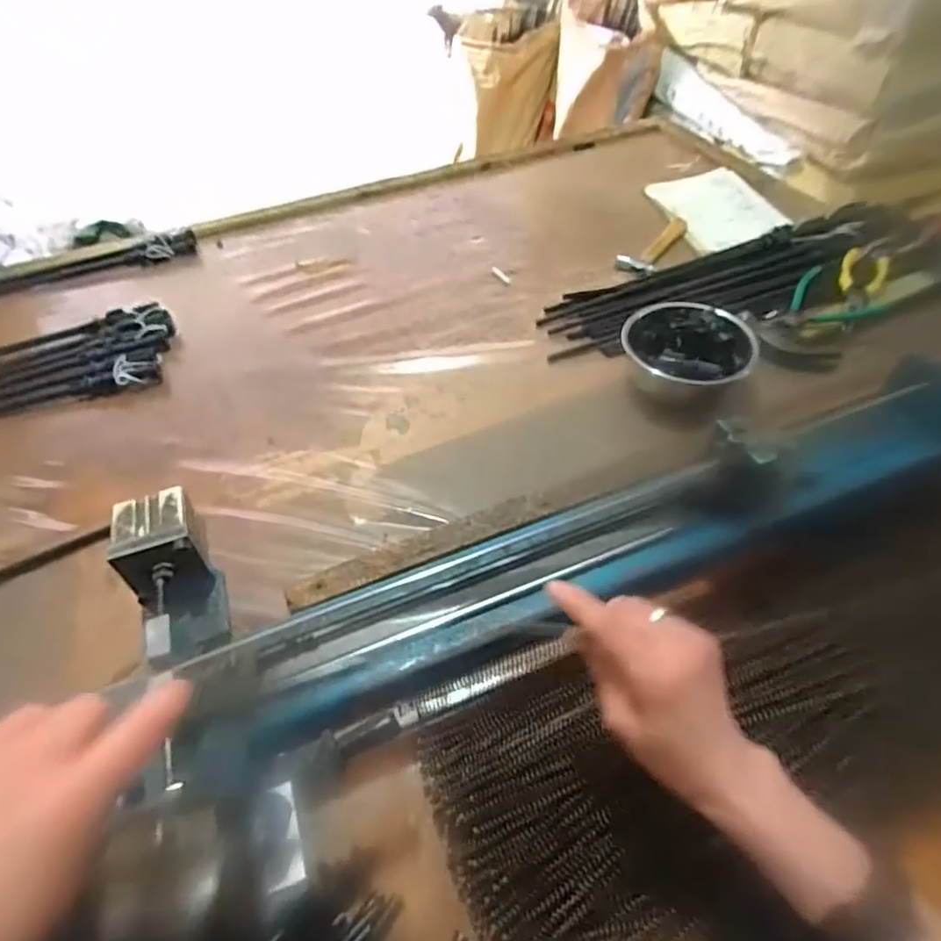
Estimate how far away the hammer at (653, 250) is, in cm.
91.3
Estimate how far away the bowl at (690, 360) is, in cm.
69.1
